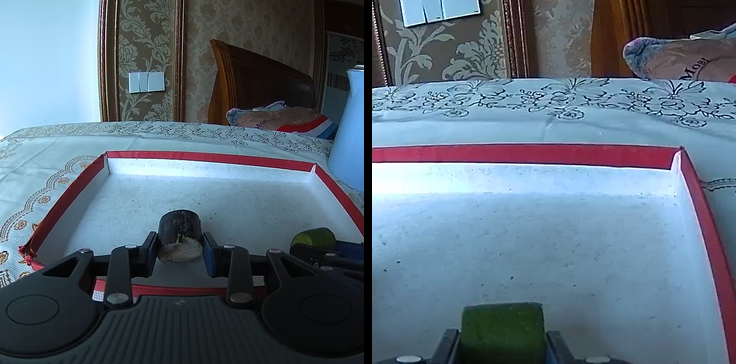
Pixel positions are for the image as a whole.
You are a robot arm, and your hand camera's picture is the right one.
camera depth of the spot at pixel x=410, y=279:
22.4 centimeters.
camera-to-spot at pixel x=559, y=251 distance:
24.1 centimeters.
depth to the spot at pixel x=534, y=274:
22.5 centimeters.
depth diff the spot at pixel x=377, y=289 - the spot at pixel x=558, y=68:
-94.7 centimeters.
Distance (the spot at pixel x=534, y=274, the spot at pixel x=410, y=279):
6.7 centimeters.
